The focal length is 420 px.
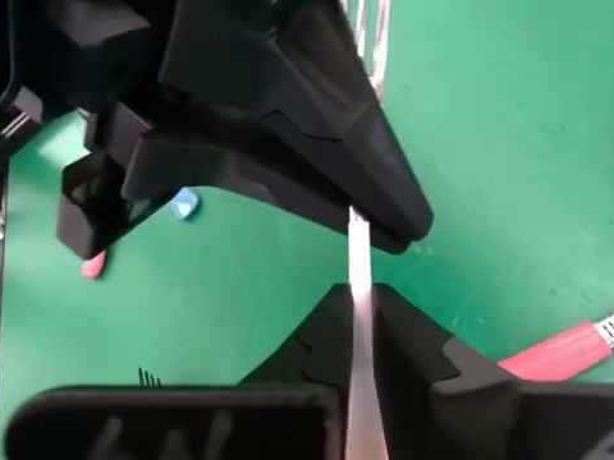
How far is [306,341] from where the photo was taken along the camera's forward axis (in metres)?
0.073

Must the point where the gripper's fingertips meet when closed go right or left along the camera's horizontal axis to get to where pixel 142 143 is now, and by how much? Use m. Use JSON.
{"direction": "left", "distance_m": 0.054}

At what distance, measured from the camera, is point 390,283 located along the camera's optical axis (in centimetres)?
19.8

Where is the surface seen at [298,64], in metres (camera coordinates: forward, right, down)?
(0.098, -0.002, -0.039)

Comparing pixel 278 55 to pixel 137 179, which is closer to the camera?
pixel 278 55

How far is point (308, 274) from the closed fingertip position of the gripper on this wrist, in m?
0.114

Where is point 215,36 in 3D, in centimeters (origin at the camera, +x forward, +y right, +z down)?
(8.3, -1.8, -3.8)

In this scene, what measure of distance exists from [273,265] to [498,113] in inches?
5.57

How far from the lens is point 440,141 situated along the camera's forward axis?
214 mm

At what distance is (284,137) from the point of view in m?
0.102

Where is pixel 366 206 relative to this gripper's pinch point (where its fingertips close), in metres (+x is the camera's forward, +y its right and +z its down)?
(-0.001, 0.002, -0.025)

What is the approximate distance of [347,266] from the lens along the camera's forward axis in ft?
0.698

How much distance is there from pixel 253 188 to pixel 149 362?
0.185 m

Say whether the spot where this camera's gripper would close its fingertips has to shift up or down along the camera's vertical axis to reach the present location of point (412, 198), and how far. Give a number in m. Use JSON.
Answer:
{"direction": "up", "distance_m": 0.027}

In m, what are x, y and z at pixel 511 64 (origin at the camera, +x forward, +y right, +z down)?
(0.211, 0.105, -0.085)

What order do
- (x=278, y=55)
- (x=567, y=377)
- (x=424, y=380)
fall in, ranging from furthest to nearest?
(x=567, y=377)
(x=278, y=55)
(x=424, y=380)

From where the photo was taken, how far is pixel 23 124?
456mm

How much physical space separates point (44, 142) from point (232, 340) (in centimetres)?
35.2

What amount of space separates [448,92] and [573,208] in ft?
0.298

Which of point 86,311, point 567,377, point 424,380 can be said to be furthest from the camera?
point 86,311

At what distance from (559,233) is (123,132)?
0.167 metres

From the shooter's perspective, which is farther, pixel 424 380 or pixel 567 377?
pixel 567 377

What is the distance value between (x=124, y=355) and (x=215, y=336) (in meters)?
0.073

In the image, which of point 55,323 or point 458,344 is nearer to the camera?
point 458,344

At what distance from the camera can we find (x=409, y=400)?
0.071 meters

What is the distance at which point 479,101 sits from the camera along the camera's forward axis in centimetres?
21.2

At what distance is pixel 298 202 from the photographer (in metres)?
0.114
